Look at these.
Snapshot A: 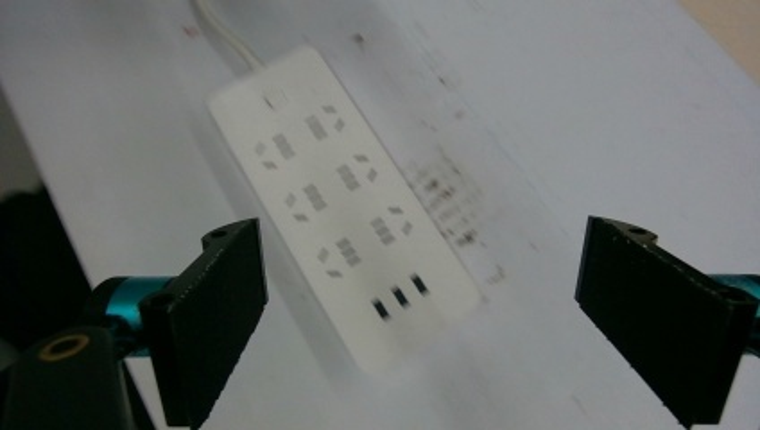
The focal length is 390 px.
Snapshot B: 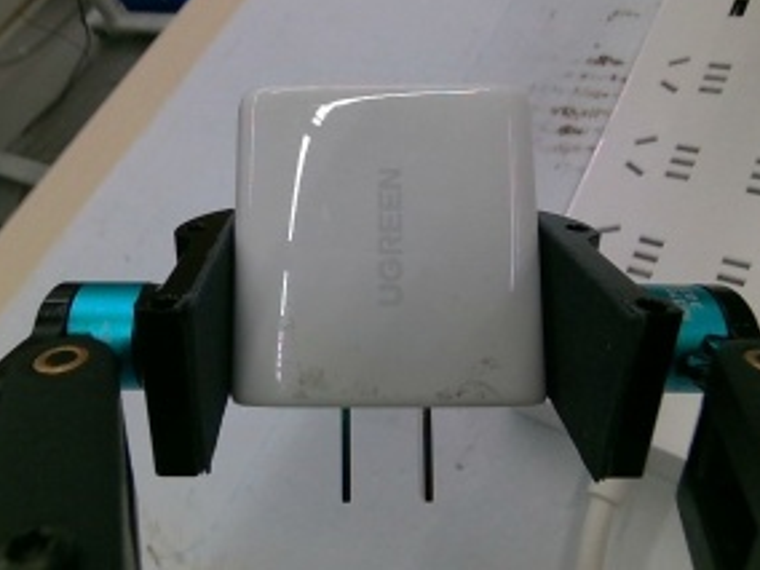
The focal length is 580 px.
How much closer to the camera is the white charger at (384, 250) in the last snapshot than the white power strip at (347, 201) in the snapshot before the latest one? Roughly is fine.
17 centimetres

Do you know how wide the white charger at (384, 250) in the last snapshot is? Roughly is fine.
4 centimetres

